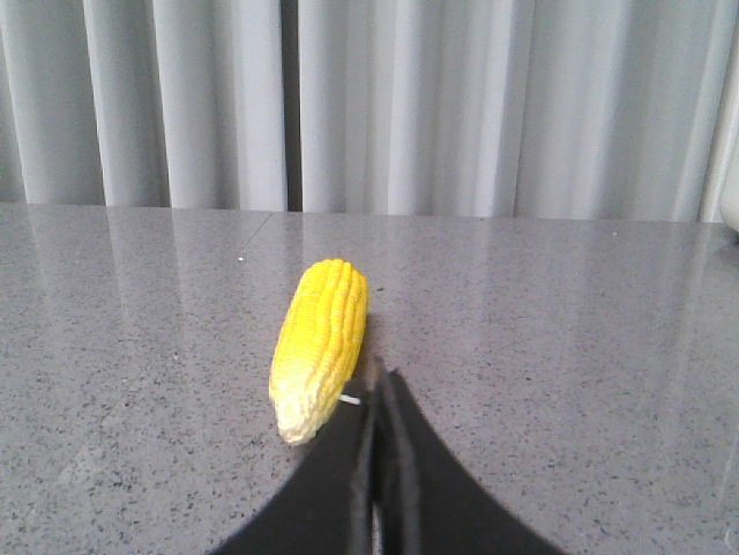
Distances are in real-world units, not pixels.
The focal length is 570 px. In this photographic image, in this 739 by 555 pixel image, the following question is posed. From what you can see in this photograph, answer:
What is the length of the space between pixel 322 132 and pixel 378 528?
659 mm

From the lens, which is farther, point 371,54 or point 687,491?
point 371,54

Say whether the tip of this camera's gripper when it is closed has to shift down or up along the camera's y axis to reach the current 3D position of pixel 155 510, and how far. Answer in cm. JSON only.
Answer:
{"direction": "down", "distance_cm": 7.2}

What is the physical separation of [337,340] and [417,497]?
0.235 meters

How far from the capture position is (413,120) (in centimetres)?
69.3

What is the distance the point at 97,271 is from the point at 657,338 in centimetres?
46.4

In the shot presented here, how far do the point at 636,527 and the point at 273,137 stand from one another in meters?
0.602

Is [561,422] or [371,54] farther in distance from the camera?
[371,54]

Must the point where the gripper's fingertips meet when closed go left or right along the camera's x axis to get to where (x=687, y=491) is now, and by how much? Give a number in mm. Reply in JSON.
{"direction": "right", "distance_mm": 141}

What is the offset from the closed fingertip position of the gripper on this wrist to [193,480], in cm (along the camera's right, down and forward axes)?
(-8.1, 6.6, 14.2)

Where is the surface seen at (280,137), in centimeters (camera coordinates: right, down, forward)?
(-11.0, -16.2, 72.6)

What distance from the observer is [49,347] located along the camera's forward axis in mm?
375

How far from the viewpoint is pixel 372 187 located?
0.749m

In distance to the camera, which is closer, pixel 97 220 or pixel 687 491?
pixel 687 491

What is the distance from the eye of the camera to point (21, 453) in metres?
0.273

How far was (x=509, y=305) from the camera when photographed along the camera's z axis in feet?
1.506

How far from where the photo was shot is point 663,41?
26.51 inches

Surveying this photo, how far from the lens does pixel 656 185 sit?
73.1 centimetres

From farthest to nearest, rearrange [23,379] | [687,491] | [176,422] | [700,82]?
[700,82] > [23,379] > [176,422] > [687,491]

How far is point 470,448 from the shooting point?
0.932 ft

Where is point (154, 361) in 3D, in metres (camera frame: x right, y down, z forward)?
(-0.133, 0.061, 0.360)

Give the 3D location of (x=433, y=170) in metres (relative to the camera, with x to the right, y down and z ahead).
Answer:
(0.087, -0.120, 0.731)

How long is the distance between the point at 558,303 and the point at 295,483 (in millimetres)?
424

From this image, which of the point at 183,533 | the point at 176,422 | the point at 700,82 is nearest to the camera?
the point at 183,533

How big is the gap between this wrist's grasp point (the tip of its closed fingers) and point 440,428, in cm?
19.4

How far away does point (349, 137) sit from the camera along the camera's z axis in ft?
2.406

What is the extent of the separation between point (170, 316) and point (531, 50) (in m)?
0.520
